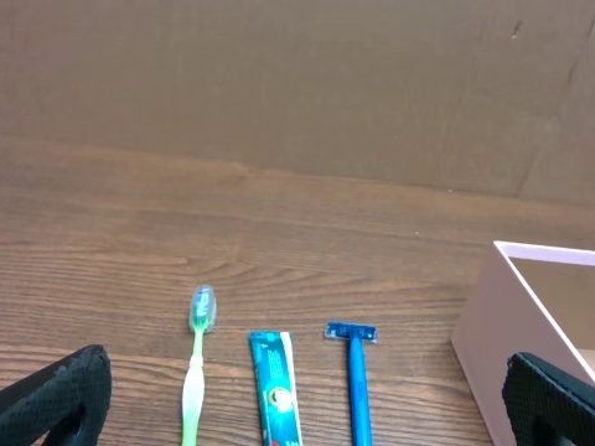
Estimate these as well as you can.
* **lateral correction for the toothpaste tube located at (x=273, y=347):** left
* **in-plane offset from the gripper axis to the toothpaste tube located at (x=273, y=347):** left by 2.8 cm, then down by 14.3 cm
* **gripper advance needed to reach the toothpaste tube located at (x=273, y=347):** 15.9 cm
